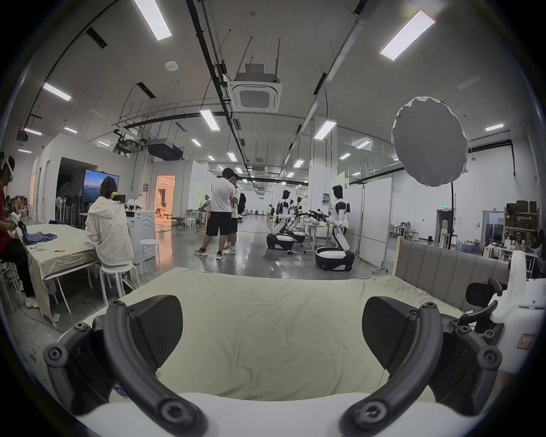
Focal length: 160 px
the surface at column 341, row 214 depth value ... 105 in
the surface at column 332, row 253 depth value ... 109 in
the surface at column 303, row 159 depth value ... 301 in
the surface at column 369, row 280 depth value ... 46 in
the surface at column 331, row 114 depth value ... 220 in
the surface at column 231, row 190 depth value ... 117 in
